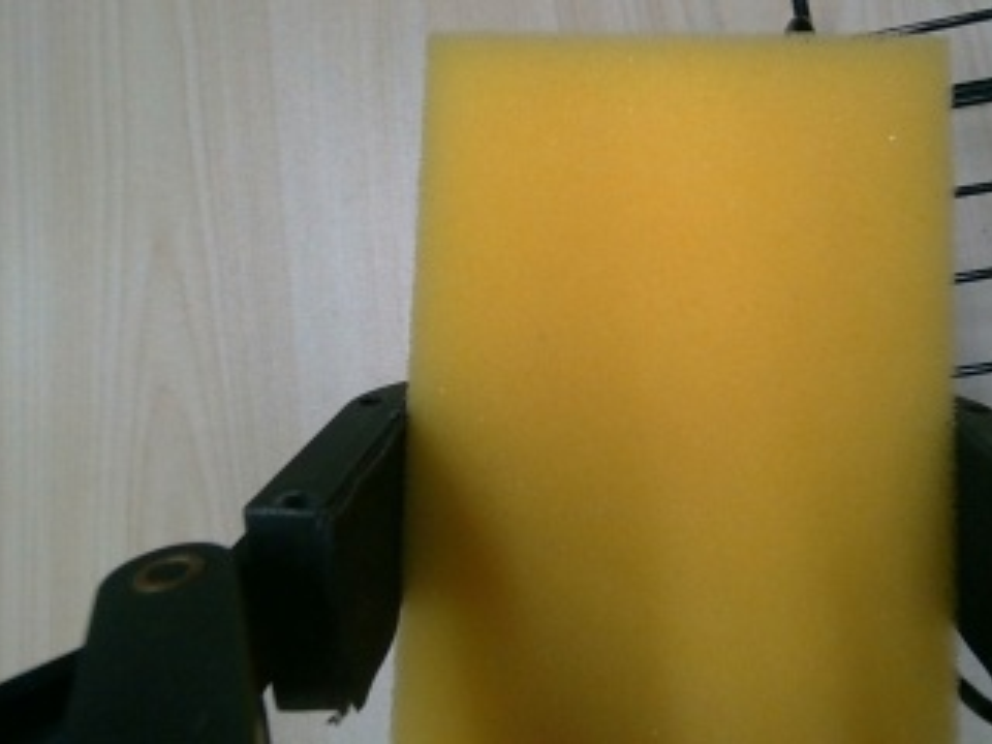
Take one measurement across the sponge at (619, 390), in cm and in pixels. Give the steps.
Physical span ≈ 6.0 cm
Edge pixels: (410, 390), (950, 390)
Span in the image = 950 - 410 = 540 px
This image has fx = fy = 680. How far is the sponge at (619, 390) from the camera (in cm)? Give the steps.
Depth = focal length * physical span / span in the image = 680 * 6.0 / 540 = 7.6 cm
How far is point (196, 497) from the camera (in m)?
0.18
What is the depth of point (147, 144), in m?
0.19
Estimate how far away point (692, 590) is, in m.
0.07
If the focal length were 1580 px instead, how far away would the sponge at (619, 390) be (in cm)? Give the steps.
Depth = focal length * physical span / span in the image = 1580 * 6.0 / 540 = 17.6 cm
